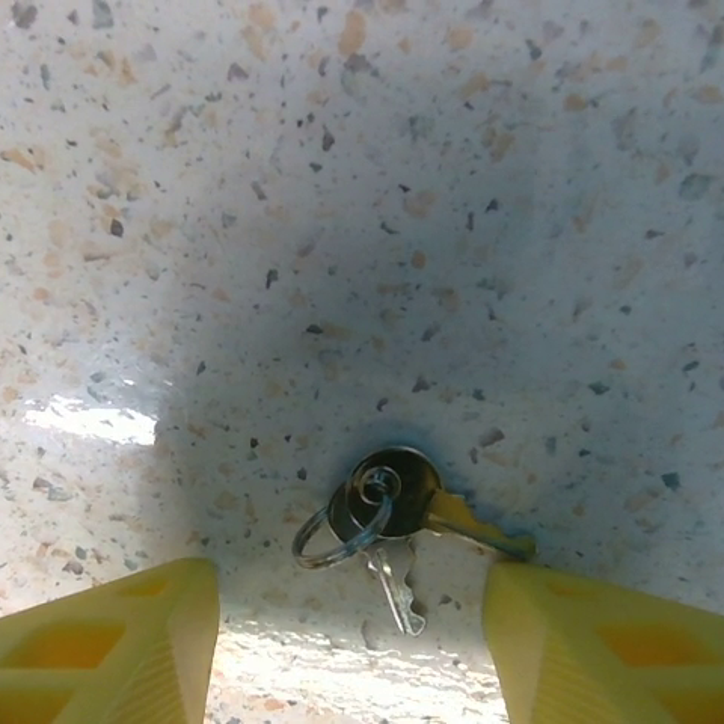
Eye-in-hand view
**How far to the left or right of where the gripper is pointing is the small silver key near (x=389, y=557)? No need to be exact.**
Right: 5 mm

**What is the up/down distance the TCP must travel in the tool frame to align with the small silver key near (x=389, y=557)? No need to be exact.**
Up: 5 mm

